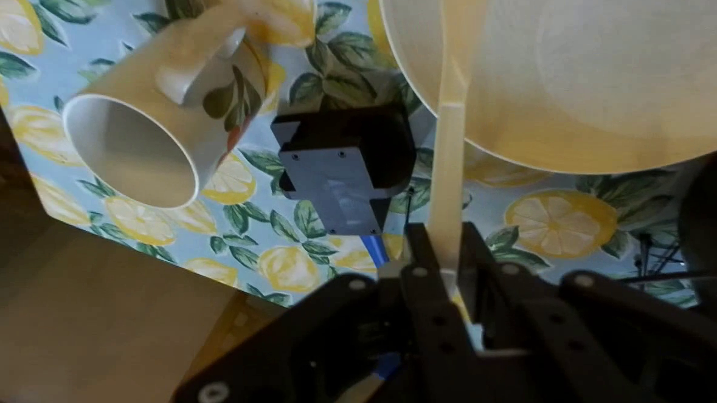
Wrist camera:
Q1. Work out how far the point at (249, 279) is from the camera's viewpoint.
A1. 0.519m

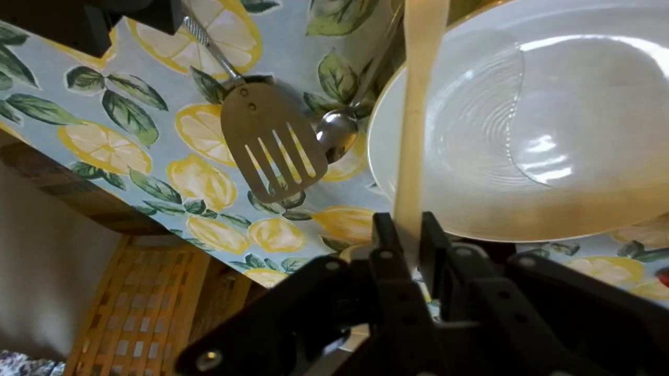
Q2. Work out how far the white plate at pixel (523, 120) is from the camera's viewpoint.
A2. 0.245m

